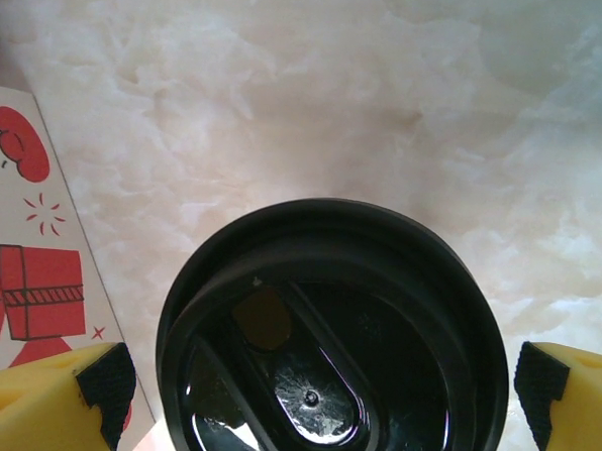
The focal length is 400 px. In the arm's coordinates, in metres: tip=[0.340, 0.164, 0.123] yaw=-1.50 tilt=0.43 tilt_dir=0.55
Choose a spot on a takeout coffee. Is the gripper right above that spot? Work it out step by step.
Takeout coffee: at (333, 340)
Where the gripper would land: (326, 363)
Gap right in the picture ≈ 0.003 m
Gap up in the picture ≈ 0.008 m
Picture right, in the arm's axes = (cos(yaw), sin(yaw)) = (cos(-1.50), sin(-1.50)) = (0.071, -0.997)
Picture up, in the arm's axes = (-sin(yaw), cos(yaw)) = (0.997, 0.071)
Move = gap right · picture right + gap up · picture up = 0.003 · (0.071, -0.997) + 0.008 · (0.997, 0.071) = (0.008, -0.002) m
Target = tip + move = (0.340, 0.164) + (0.008, -0.002) = (0.348, 0.162) m
Length of the move = √(0.008² + (-0.002)²) = 0.008 m
Lined up (within 0.02 m)? 0.008 < 0.02, so yes
